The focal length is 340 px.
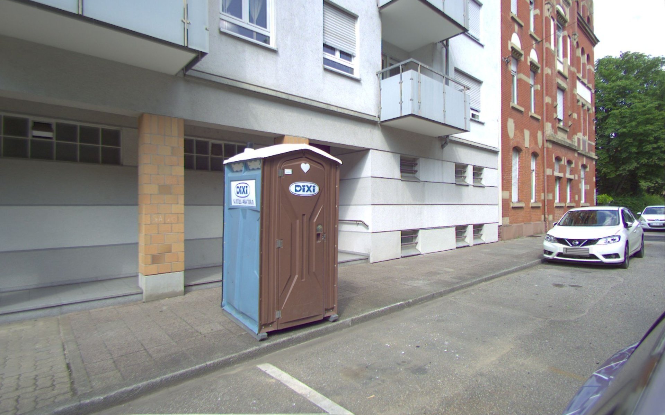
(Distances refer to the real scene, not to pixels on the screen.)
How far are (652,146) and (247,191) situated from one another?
42380mm

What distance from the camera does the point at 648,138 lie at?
3262 centimetres

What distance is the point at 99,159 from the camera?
604 centimetres

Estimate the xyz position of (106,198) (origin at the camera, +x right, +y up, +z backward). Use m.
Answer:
(-3.91, 0.09, -6.06)

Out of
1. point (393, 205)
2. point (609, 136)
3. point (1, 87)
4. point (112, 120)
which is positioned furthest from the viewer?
point (609, 136)

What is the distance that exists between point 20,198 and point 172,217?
2.27 metres

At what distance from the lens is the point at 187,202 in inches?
275

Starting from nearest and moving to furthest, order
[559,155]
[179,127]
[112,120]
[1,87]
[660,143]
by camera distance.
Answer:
1. [1,87]
2. [112,120]
3. [179,127]
4. [559,155]
5. [660,143]

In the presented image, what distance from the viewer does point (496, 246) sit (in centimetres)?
1194

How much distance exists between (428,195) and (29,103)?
30.4 ft

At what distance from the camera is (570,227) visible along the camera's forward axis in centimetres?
922

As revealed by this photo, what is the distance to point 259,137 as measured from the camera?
26.5 feet

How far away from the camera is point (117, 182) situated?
20.2 ft

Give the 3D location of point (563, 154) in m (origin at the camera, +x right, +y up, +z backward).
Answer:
(12.65, 2.56, -18.46)

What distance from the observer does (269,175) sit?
3903 mm

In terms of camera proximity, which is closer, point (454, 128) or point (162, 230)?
point (162, 230)

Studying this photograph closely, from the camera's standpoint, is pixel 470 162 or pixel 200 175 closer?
pixel 200 175

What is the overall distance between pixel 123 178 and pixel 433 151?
822cm

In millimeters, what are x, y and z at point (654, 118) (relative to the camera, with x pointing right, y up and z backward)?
(30928, 7796, -32626)

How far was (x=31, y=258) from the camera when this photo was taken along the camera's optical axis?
17.7 feet

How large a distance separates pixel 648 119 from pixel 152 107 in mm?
43728

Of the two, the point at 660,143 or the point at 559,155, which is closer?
the point at 559,155

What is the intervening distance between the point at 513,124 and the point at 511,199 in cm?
305
